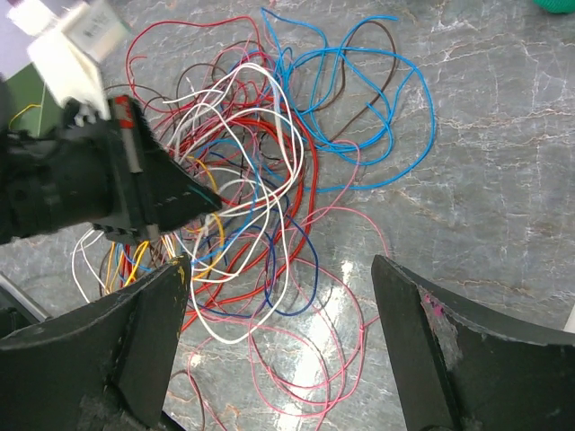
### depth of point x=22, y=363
~0.054 meters

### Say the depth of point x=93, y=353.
~0.074 meters

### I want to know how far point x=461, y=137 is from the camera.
~0.261 meters

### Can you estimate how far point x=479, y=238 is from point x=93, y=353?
~0.241 meters

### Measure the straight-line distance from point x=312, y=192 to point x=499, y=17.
~0.199 meters

